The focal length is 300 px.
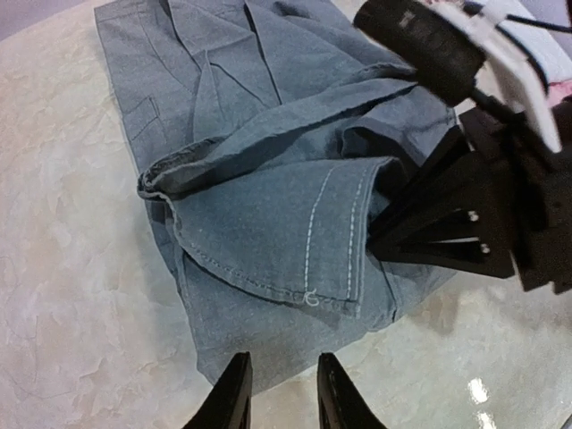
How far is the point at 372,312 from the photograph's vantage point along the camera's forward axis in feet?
0.571

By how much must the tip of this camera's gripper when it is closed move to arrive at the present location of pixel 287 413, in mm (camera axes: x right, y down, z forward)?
(2, 80, 76)

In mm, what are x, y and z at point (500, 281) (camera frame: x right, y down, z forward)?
(192, 63, 218)

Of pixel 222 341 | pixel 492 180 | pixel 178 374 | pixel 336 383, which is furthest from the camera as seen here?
pixel 178 374

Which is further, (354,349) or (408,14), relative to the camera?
(354,349)

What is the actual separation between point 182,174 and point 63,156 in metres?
0.136

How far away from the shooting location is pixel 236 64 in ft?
0.778

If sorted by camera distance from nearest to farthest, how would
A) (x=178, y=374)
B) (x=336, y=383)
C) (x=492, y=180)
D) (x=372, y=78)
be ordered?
(x=336, y=383), (x=492, y=180), (x=178, y=374), (x=372, y=78)

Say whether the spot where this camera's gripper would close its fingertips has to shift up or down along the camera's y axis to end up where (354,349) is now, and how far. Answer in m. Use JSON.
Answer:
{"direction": "down", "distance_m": 0.042}

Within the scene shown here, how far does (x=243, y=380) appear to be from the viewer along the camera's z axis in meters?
0.075

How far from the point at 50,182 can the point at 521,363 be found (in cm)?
44.0

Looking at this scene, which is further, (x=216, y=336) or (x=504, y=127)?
(x=216, y=336)

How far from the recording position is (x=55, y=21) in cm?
27.0

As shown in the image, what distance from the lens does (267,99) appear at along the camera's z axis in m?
0.227

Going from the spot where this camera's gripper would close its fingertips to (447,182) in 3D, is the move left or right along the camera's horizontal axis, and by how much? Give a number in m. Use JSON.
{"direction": "right", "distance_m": 0.071}

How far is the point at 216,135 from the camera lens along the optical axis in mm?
212

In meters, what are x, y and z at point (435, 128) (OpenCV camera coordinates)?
(0.130, -0.070, 0.232)

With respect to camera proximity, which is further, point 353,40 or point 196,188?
point 353,40

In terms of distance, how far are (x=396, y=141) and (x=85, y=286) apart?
0.771 ft

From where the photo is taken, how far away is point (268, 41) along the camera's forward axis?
237 millimetres

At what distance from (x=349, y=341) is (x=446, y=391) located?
10.2cm

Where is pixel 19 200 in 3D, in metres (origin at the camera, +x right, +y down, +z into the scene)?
(-0.226, -0.008, 0.191)

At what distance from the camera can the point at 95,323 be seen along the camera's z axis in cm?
17.2

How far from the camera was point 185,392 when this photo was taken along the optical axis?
0.165m

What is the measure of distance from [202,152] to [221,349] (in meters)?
0.122

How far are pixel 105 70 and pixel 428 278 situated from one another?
33.9 cm

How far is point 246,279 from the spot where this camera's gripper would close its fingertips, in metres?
0.057
